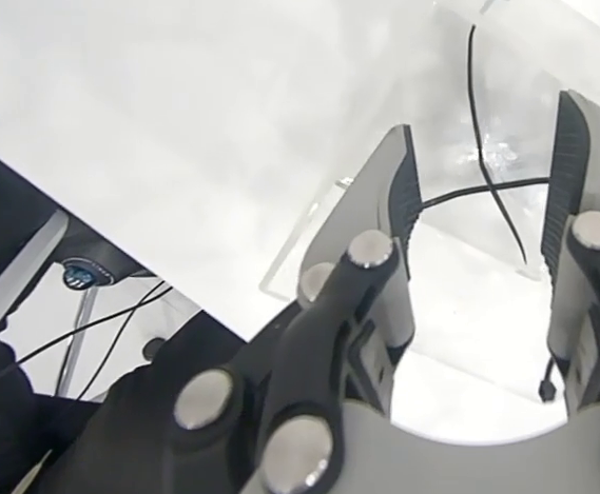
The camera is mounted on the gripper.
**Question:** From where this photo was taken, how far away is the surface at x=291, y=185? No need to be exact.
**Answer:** 17 cm

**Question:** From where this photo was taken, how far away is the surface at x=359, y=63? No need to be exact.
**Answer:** 13 cm

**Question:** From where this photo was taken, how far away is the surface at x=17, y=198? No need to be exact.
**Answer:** 63 cm

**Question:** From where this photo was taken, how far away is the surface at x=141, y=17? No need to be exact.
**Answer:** 14 cm

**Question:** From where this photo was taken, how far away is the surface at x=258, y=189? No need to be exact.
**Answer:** 18 cm

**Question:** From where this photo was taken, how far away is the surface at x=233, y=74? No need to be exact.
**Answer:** 15 cm

